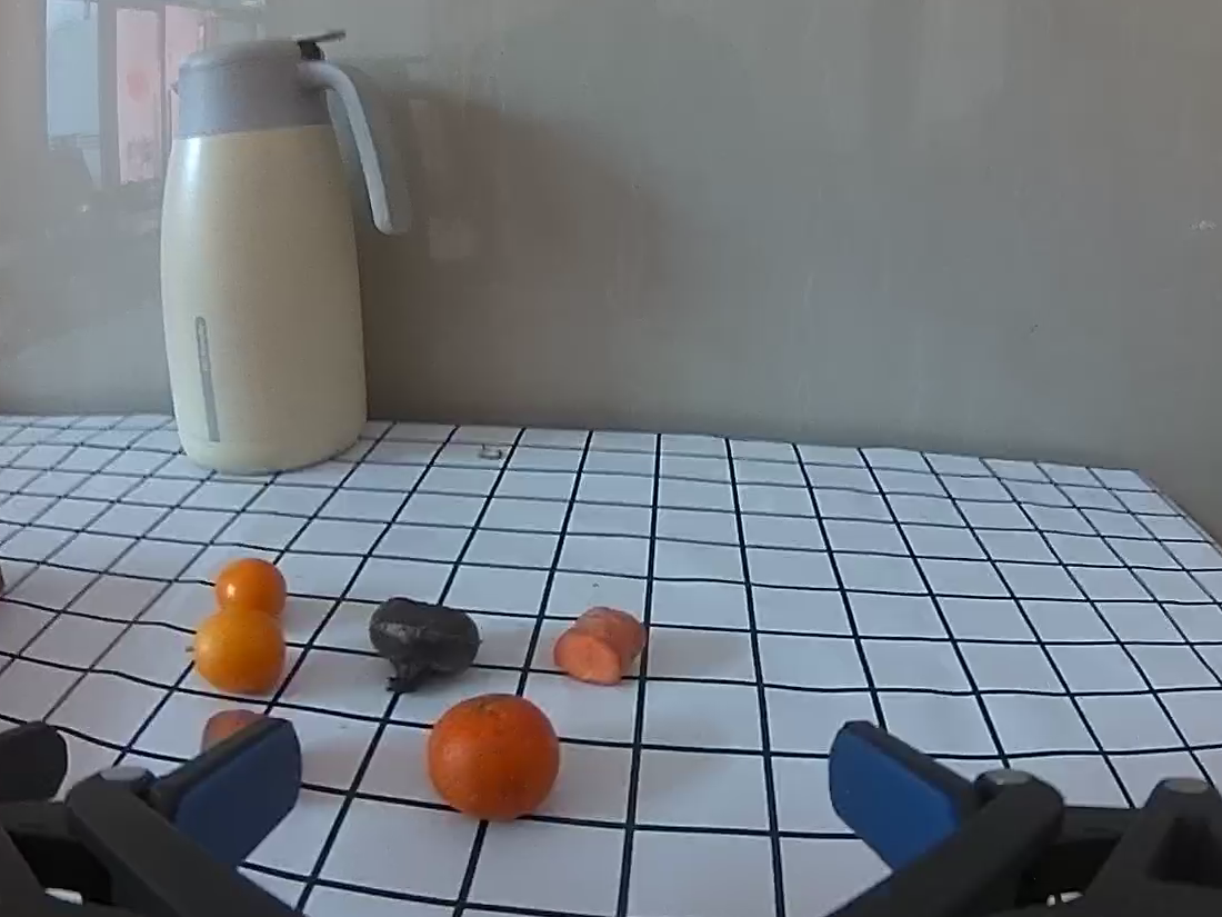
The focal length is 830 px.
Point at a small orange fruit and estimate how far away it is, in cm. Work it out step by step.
Location: (491, 746)
Edge pixels: (427, 756), (559, 756)
Size in the image = 559 - 427 = 132 px
True size: about 4.1 cm
Depth = focal length * true size / size in the image = 830 * 4.1 / 132 = 25.8 cm
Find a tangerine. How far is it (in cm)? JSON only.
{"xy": [244, 580], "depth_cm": 34.2}
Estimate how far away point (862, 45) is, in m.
0.456
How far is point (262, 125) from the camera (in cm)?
42.1
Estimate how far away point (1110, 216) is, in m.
0.473
